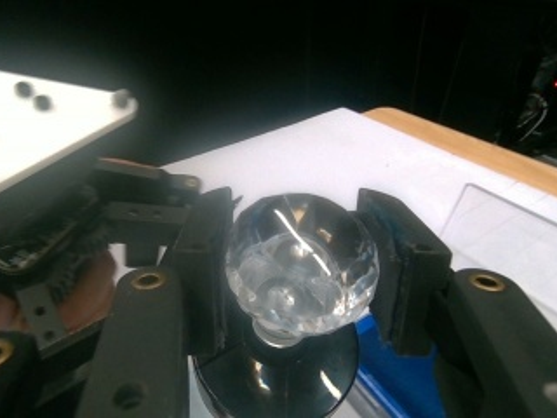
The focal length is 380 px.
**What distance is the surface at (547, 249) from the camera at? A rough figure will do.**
0.22 m

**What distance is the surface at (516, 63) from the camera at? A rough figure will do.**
1.34 m

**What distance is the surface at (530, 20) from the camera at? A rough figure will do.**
1.25 m

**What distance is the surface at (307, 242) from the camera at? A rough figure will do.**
0.09 m

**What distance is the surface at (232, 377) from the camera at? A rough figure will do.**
0.10 m

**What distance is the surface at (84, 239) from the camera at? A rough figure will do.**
0.15 m

